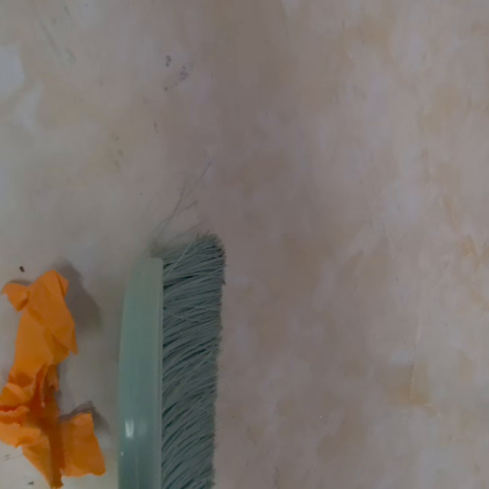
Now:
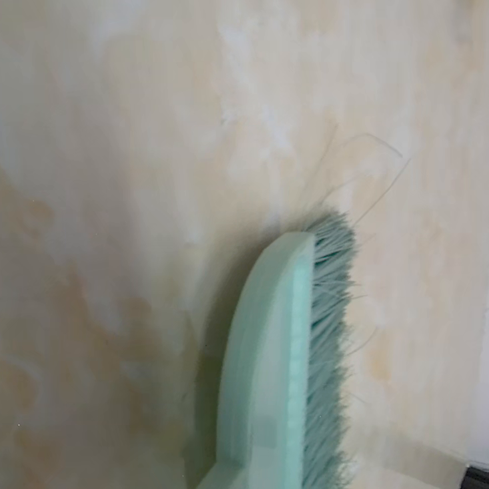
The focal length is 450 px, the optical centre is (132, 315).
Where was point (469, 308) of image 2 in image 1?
out of view
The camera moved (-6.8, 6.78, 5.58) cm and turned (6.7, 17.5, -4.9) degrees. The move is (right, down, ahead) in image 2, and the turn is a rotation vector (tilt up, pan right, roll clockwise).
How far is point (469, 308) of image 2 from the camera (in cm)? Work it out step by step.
Same point in image 1: out of view, so can't triangulate
Estimated depth ≈ 41.2 cm
